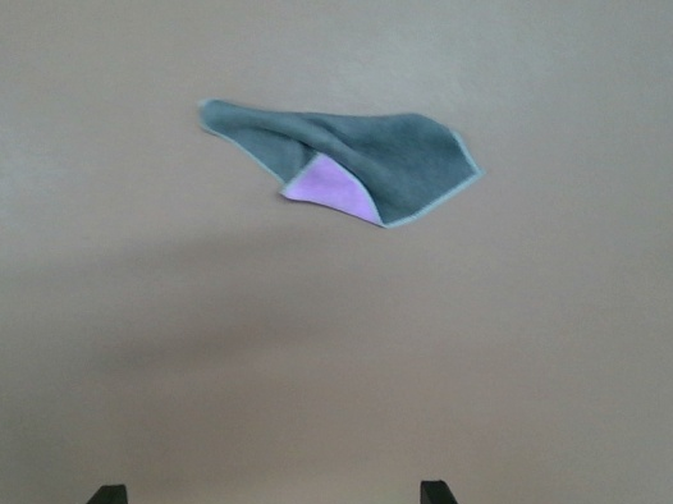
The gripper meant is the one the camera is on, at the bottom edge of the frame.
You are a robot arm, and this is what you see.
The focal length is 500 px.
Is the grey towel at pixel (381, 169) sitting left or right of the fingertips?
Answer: right
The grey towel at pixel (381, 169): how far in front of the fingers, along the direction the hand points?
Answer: 0.405 m
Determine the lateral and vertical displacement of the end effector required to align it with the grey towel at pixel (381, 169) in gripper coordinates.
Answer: right by 0.094 m, up by 0.168 m
